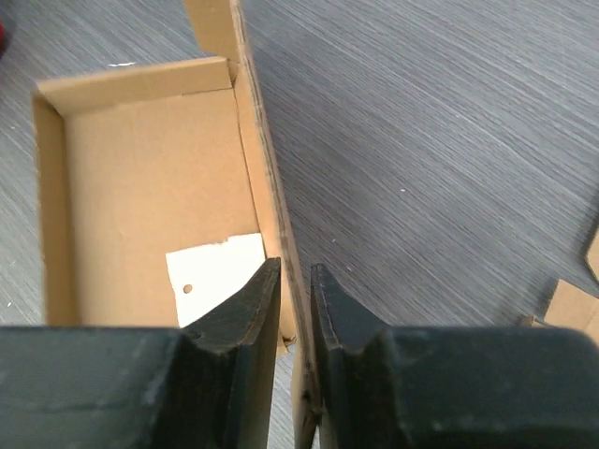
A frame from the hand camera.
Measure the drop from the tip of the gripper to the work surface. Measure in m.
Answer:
0.101
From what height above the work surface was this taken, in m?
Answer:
0.248
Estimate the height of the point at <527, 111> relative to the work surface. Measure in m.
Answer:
0.000
